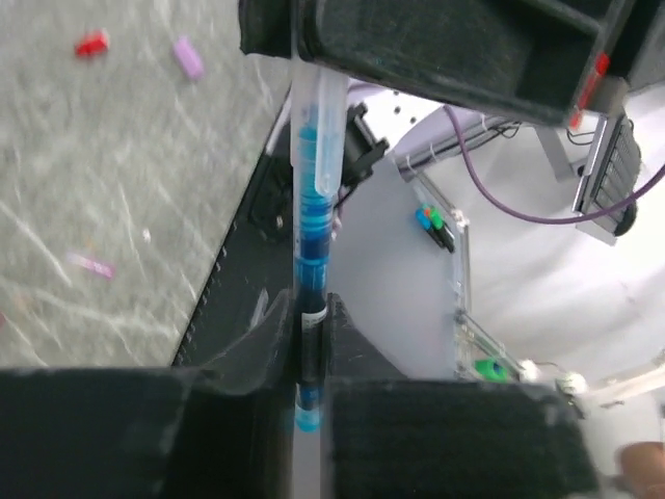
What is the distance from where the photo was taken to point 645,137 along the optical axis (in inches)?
32.59

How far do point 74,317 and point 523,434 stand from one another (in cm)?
36.4

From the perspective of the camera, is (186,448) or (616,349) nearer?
(186,448)

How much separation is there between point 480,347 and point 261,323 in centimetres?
83.6

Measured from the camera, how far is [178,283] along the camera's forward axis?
0.396m

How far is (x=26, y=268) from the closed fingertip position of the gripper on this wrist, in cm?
27.6

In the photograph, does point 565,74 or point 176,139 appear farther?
point 176,139

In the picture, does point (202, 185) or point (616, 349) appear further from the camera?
point (616, 349)

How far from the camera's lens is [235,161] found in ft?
1.657

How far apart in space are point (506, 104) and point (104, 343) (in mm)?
345

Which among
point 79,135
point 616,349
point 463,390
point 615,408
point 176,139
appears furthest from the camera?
point 616,349

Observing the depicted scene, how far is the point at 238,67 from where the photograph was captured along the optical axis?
567 mm

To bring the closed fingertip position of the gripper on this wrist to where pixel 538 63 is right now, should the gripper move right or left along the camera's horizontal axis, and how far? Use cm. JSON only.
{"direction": "right", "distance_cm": 5.6}

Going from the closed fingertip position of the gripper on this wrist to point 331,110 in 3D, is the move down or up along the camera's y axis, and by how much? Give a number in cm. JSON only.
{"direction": "up", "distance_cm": 4.8}

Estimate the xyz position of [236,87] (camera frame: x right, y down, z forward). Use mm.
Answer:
(-129, -223, 550)

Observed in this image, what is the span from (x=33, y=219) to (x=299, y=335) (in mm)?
307

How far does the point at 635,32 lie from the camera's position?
10.3 cm

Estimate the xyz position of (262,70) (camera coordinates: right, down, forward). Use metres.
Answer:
(-0.103, -0.272, 0.606)

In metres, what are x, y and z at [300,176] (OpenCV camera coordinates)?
(-0.007, -0.018, 0.096)

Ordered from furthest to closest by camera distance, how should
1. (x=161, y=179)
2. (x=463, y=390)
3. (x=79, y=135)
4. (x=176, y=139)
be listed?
(x=176, y=139) > (x=161, y=179) > (x=79, y=135) > (x=463, y=390)

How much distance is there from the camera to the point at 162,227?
402mm

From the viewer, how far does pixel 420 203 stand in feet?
2.803

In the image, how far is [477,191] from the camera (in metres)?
0.997

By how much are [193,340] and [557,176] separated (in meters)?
0.702

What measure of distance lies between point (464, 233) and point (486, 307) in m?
0.453

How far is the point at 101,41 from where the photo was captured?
1.320 feet

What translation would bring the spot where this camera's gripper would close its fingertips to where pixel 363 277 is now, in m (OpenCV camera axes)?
(0.055, 0.020, 0.471)
